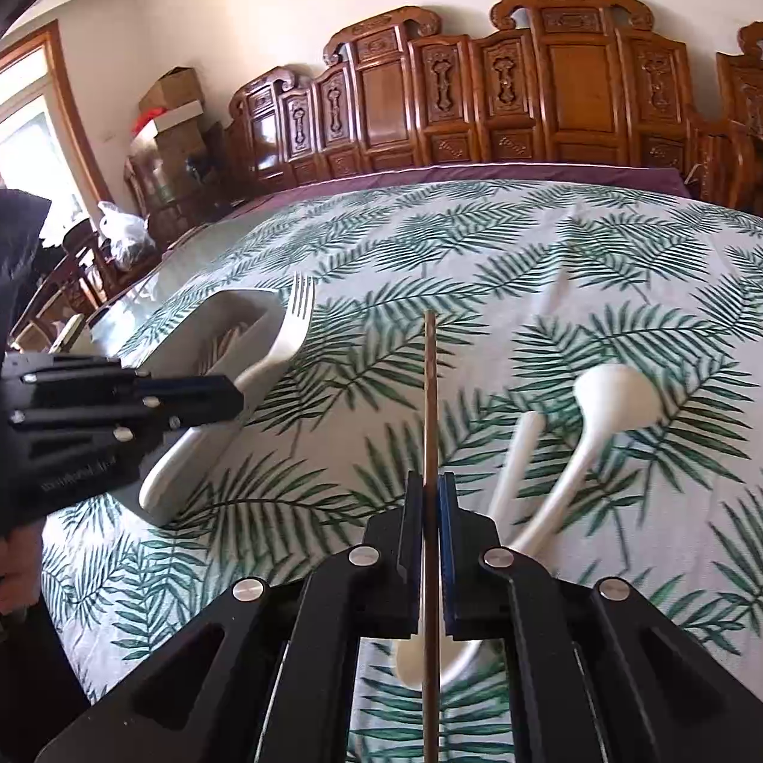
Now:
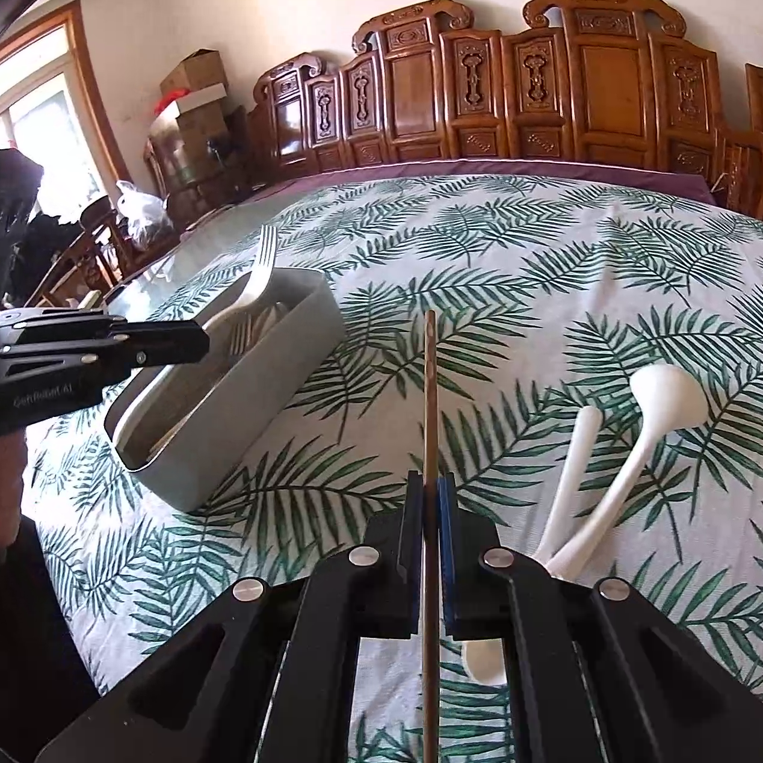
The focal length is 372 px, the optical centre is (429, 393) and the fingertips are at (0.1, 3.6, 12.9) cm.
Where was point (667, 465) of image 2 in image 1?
[614, 468]
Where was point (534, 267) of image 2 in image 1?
[487, 273]
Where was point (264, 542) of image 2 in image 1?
[225, 552]
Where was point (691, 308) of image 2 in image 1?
[650, 304]
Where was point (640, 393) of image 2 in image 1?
[583, 394]
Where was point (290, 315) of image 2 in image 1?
[246, 333]
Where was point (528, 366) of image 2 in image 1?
[473, 374]
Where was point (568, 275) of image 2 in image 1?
[522, 278]
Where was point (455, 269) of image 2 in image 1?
[410, 280]
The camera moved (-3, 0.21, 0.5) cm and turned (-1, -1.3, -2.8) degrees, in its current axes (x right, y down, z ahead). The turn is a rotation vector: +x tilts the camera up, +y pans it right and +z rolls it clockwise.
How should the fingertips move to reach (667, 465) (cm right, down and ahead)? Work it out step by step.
Match in image 1: (614, 468)
Lens distortion: too large to triangulate
Depth ~ 17.2 cm
Right of the camera ~ 13.1 cm
Down from the camera ~ 4.0 cm
From the fingertips = (right, down, depth) - fingertips = (13.1, 4.0, 17.2) - (0.1, 3.6, 12.9) = (13.0, 0.4, 4.3) cm
If I closed now, would that point be between the fingertips? no
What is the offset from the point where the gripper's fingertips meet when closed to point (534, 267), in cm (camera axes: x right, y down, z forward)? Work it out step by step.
Match in image 1: (487, 273)
Lens distortion: too large to triangulate
Depth ~ 32.2 cm
Right of the camera ~ 9.7 cm
Down from the camera ~ -11.7 cm
From the fingertips = (right, down, depth) - fingertips = (9.7, -11.7, 32.2) - (0.1, 3.6, 12.9) = (9.6, -15.3, 19.3) cm
If I closed now, would that point be between the fingertips? no
